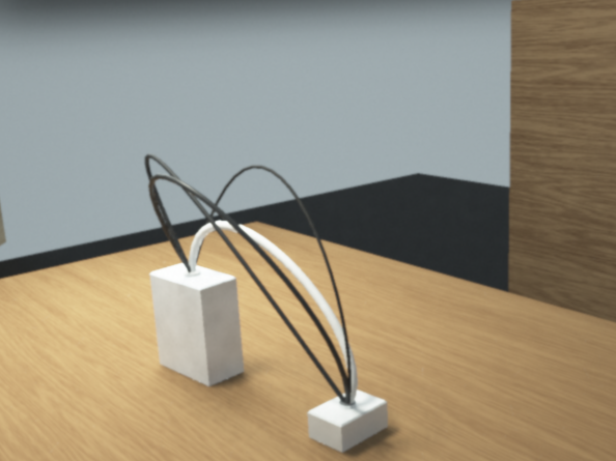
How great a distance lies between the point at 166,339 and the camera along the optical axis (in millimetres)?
1214

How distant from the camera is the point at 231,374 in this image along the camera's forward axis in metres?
1.182

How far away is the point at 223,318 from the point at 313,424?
0.798 ft

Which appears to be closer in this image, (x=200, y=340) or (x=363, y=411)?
(x=363, y=411)

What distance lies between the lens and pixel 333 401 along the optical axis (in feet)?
3.305

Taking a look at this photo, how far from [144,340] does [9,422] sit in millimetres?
303

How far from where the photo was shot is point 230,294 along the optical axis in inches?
45.62

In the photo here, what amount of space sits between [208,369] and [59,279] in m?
0.703

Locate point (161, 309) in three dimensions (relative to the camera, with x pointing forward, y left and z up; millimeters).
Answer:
(1206, 222, -119)

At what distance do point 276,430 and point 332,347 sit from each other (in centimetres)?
15.1

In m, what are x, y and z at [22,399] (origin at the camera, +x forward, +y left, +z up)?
(1.153, 0.412, -0.244)

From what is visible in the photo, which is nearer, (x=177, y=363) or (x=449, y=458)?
(x=449, y=458)

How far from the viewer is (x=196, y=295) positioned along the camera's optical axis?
44.41 inches

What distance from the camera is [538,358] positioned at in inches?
46.69

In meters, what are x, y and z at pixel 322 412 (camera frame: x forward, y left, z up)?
(0.979, -0.017, -0.225)

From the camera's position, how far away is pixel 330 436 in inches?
37.96

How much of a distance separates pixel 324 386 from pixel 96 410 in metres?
0.318

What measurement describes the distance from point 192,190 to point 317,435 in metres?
0.339

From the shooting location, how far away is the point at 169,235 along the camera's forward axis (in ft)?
3.724

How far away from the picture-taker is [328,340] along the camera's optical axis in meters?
0.951
